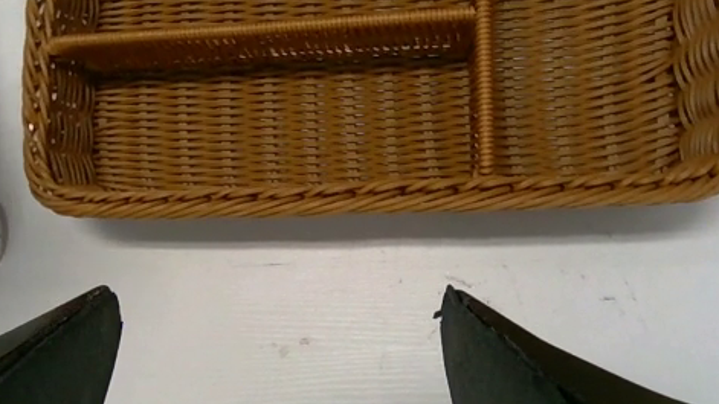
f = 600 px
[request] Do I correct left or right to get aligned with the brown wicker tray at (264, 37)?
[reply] left
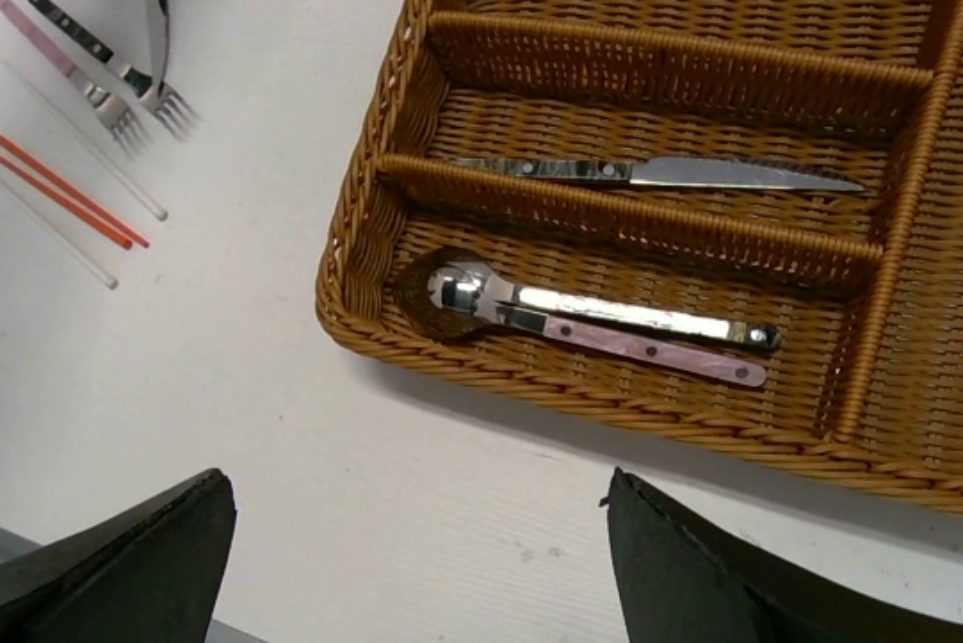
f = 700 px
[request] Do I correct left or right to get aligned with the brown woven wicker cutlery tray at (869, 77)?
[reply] right
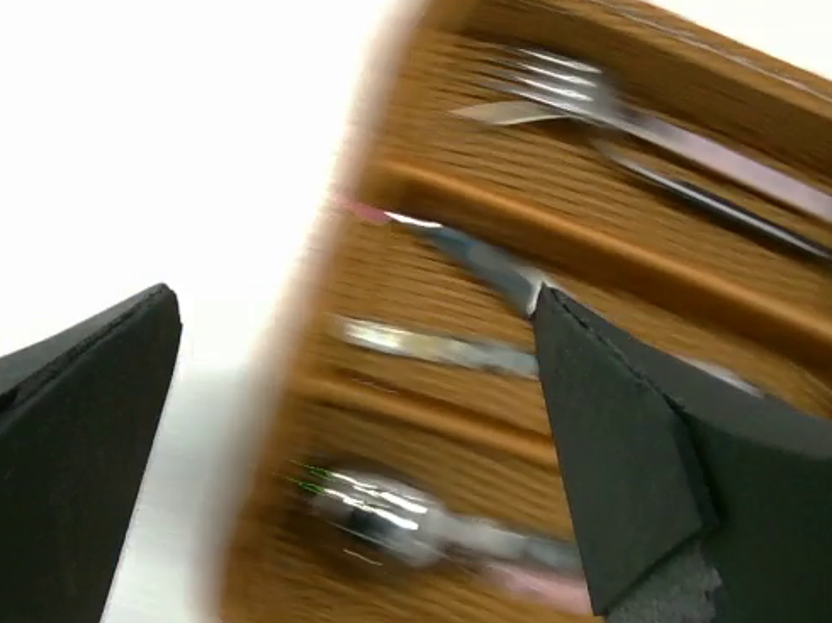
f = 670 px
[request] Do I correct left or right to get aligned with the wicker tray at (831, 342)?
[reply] right
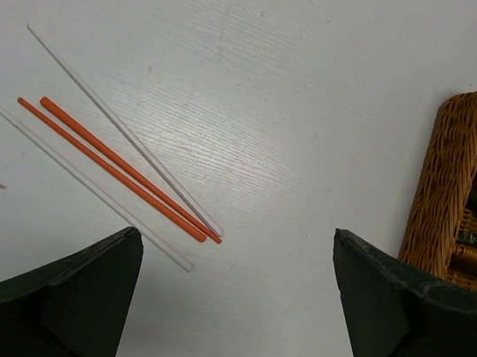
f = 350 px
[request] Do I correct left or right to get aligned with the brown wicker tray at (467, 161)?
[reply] right
